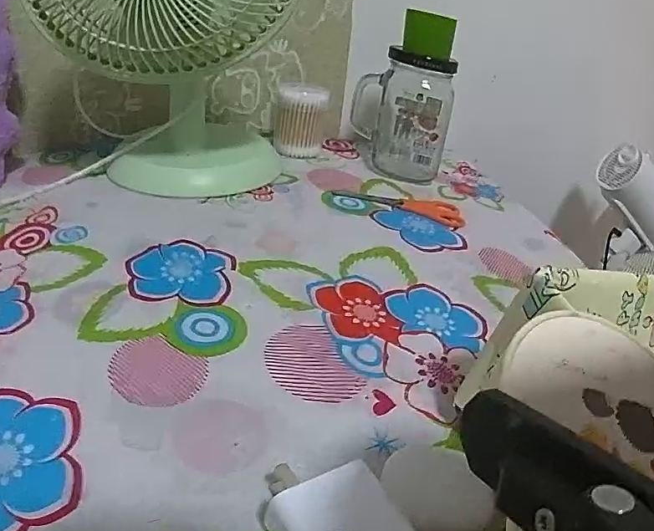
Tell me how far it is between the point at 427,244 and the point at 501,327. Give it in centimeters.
20.6 cm

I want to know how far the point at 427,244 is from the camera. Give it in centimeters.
43.1 cm

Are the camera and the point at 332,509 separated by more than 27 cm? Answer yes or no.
no

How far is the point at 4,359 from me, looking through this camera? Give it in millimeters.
244 mm

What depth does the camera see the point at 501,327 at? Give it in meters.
0.230 m

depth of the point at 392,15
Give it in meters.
0.595 m

